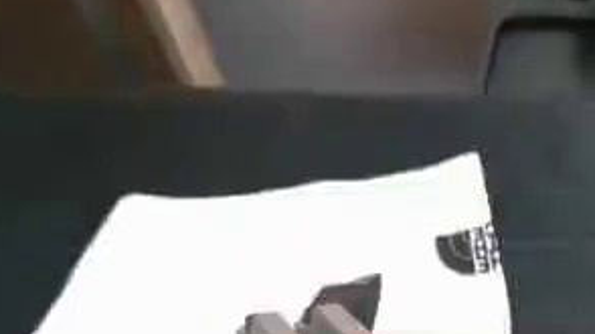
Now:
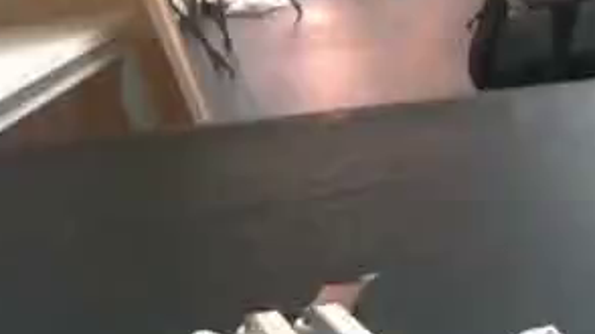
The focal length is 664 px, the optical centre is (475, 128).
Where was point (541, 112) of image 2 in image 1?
out of view
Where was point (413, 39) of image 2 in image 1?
out of view
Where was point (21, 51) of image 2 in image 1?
out of view
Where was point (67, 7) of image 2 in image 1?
out of view
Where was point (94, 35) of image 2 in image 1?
out of view
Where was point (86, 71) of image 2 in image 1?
out of view
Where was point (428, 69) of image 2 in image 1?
out of view
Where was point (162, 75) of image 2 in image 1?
out of view
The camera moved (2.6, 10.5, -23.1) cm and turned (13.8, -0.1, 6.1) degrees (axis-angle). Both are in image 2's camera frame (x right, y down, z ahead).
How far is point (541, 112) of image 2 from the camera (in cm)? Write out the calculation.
Match in image 1: out of view, so can't triangulate
Depth ≈ 54.5 cm
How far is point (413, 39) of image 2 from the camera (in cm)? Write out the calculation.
Match in image 1: out of view, so can't triangulate
Depth ≈ 360.0 cm
